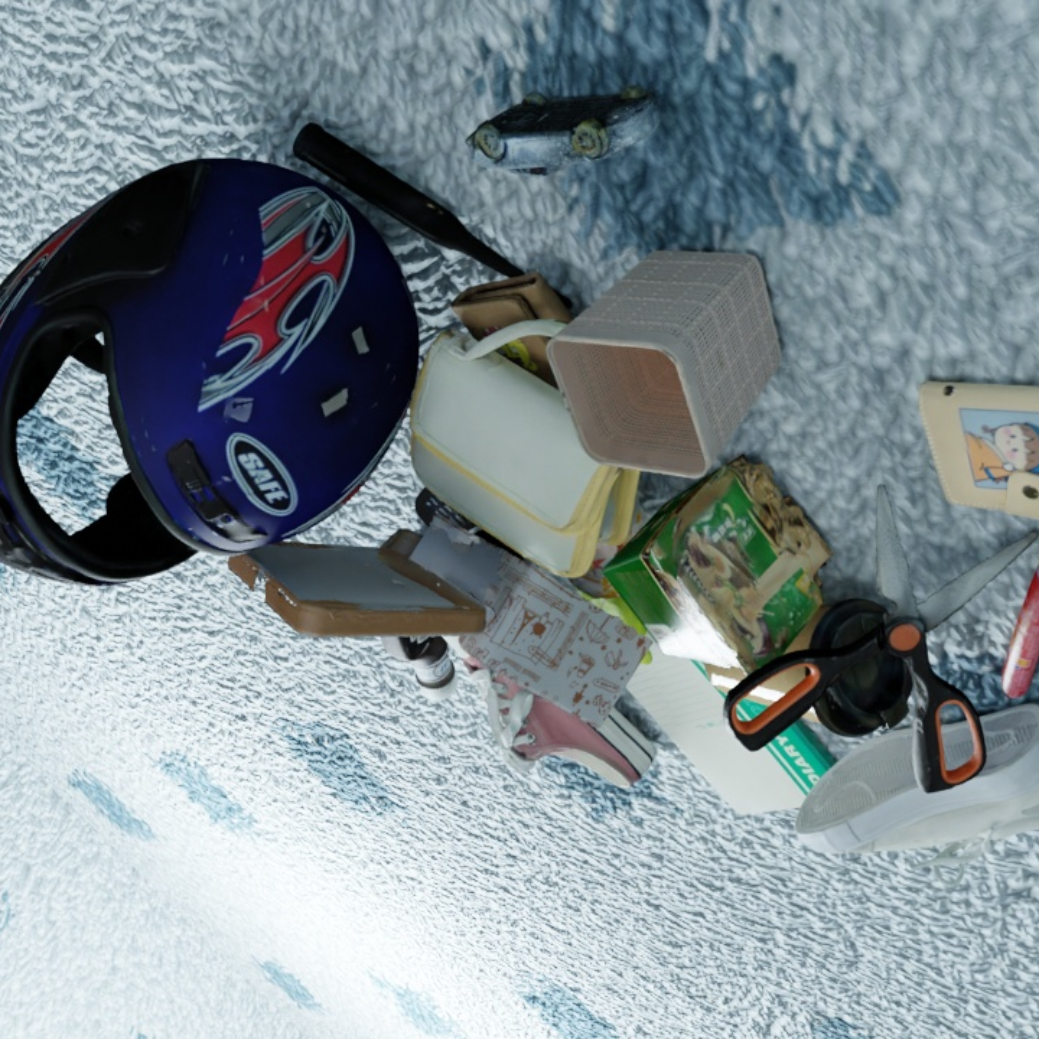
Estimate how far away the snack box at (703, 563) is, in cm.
89.0
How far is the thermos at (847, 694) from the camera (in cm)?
92.1
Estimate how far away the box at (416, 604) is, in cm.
94.4
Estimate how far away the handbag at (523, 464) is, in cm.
86.3
